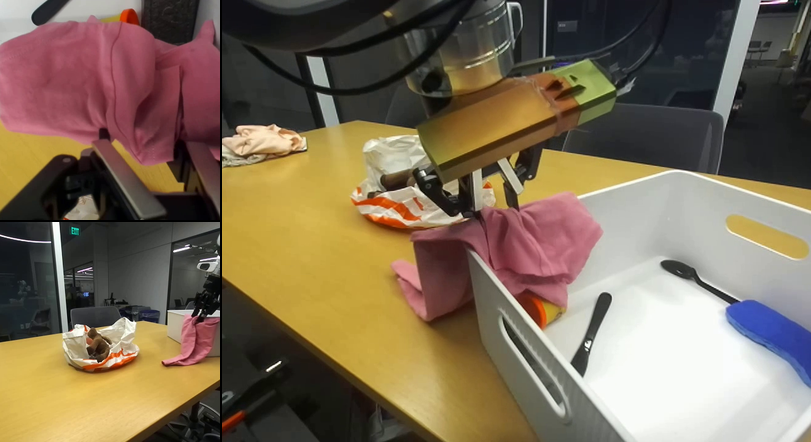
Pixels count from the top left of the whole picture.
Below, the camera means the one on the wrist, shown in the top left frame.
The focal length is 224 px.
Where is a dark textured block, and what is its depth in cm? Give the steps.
Pixel: (170, 18)
Edge pixels: (141, 22), (195, 22)
Apparent size = 195 − 141 = 54 px
Actual size ≈ 5.4 cm
Distance = focal length × actual size / apparent size = 224 × 5.4 / 54 = 22.4 cm
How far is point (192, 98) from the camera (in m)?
0.138
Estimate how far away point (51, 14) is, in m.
0.277
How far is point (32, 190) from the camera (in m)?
0.091
